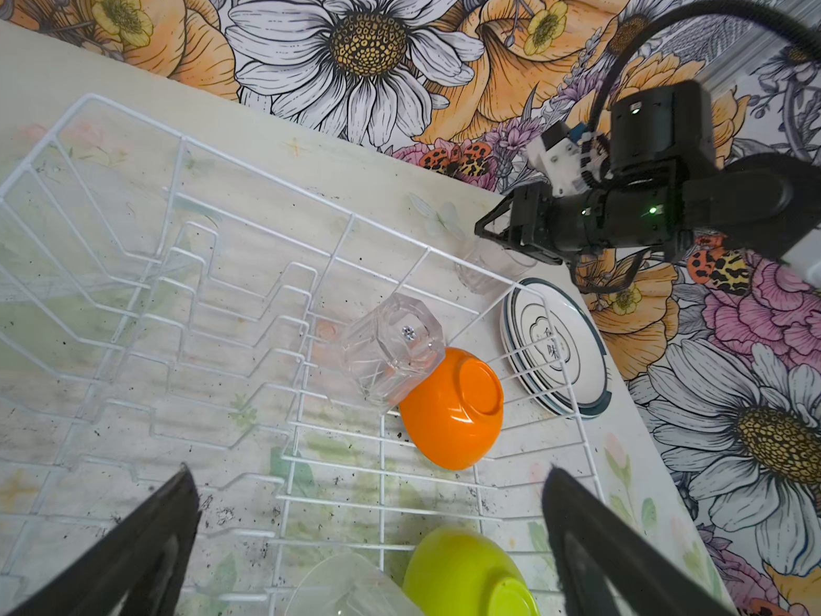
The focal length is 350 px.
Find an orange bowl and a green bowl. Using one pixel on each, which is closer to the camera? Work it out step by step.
Orange bowl: at (453, 409), depth ≈ 31.2 cm
Green bowl: at (463, 579), depth ≈ 24.5 cm
Depths: 24.5 < 31.2
Answer: green bowl
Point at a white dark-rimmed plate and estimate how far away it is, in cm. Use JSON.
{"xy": [526, 326], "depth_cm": 50.6}
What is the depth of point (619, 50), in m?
0.549
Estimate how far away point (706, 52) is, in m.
0.581
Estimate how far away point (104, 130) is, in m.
0.363
